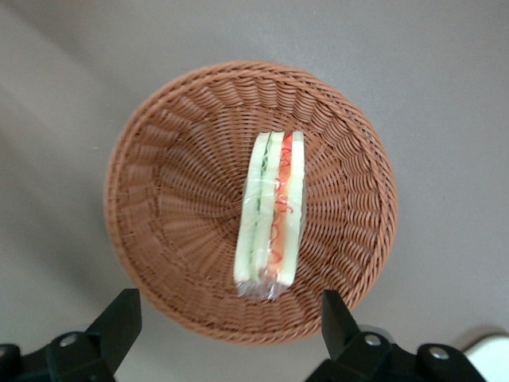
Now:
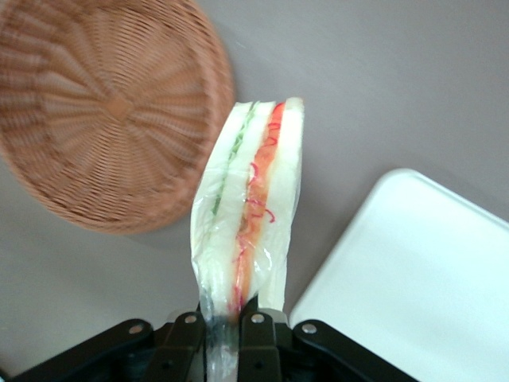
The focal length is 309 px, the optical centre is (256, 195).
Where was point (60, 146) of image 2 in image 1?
[164, 224]
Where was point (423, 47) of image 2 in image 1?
out of view
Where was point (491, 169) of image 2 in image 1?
out of view
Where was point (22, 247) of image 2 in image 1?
[80, 305]
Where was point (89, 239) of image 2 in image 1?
[160, 316]
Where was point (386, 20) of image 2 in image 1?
out of view
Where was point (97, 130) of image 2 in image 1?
[212, 219]
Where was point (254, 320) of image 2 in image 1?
on the gripper
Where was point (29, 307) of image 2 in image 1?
hidden
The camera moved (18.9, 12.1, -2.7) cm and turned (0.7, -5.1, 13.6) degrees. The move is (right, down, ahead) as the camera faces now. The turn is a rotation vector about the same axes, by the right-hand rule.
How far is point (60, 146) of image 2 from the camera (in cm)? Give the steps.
In image 1: (164, 224)
Lens distortion: small
Corrected for the turn = (164, 224) rotated by (-0.7, 5.1, -13.6) degrees = (202, 244)
Shift in x = 202 - 60 = 142 px
Pixels from centre = 202 - 256 = -54 px
Depth = (focal length × move right - pixels from centre × move ahead) / shift = (309 × 18.9 - (-54) × (-2.7)) / 142 = (5840.1 - 145.8) / 142 = 5694.3 / 142 = 40.1 cm
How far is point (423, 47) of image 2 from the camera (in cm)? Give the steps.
In image 1: out of view, so can't triangulate
Estimated depth ≈ 33.3 cm
